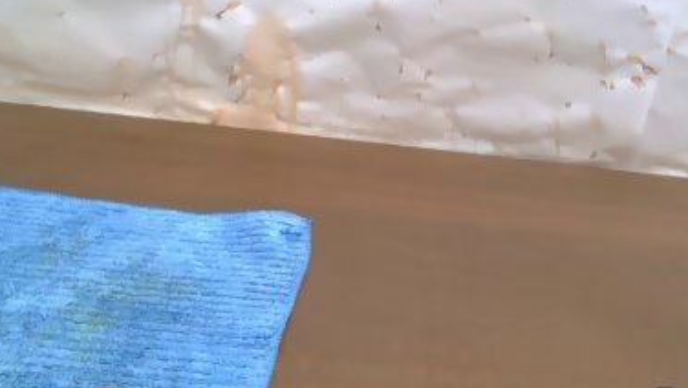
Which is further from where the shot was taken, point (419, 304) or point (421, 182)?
point (421, 182)

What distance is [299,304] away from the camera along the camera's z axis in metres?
0.381

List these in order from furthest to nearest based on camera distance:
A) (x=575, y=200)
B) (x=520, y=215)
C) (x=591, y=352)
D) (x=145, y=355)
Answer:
(x=575, y=200)
(x=520, y=215)
(x=591, y=352)
(x=145, y=355)

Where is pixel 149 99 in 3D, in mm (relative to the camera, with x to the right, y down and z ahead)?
(-198, -96, 618)

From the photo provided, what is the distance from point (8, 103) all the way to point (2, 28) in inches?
2.90

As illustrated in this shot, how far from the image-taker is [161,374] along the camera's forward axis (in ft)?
1.043

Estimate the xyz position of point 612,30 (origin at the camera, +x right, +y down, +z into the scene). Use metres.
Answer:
(0.256, -0.156, 0.556)

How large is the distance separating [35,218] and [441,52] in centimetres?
38.0

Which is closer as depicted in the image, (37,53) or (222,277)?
(222,277)

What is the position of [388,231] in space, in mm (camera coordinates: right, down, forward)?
(36, 30, 468)

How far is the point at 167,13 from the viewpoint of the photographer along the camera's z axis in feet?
1.902

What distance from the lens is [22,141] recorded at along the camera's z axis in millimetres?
547

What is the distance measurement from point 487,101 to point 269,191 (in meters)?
0.242

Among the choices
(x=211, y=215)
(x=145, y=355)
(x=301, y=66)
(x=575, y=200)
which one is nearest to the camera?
(x=145, y=355)

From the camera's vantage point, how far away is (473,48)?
57.4 centimetres

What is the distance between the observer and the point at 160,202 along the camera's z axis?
476 mm

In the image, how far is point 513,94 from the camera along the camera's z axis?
0.590 meters

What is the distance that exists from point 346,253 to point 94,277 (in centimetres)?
17.0

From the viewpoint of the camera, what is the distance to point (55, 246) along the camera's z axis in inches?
16.08

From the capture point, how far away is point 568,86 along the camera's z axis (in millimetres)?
582

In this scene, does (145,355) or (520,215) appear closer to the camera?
(145,355)

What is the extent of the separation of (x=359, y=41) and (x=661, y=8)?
0.937ft
